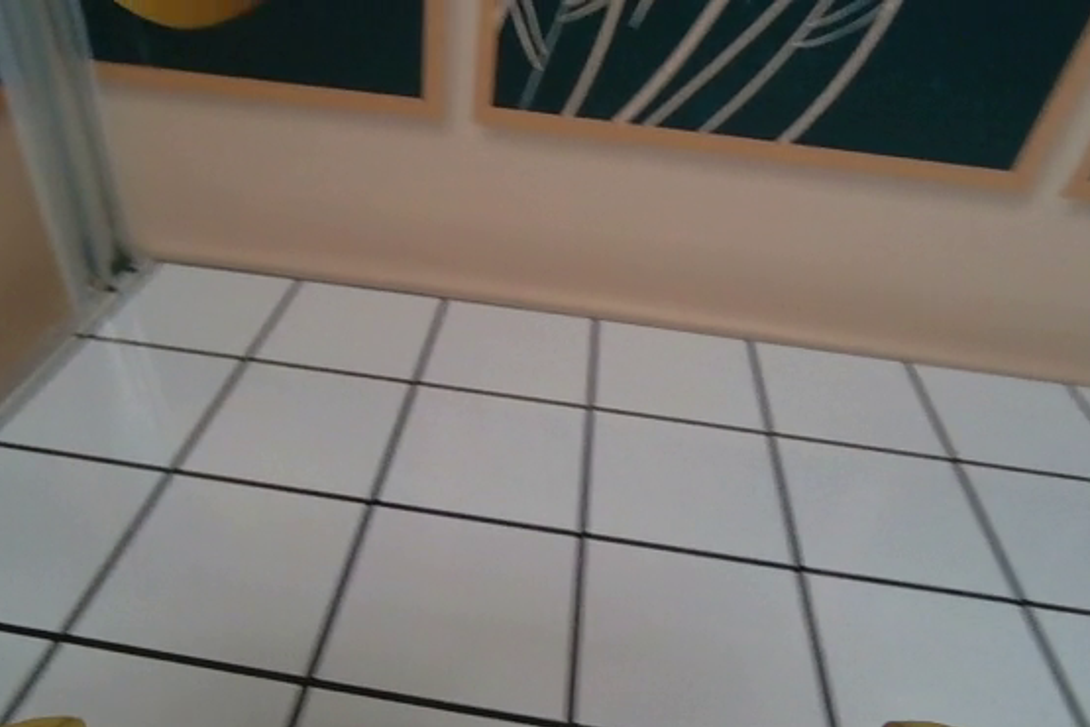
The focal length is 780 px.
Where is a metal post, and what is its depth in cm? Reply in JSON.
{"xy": [54, 138], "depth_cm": 49.8}
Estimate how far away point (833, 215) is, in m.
0.478
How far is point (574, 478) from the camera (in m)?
0.389
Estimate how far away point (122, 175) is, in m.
0.540
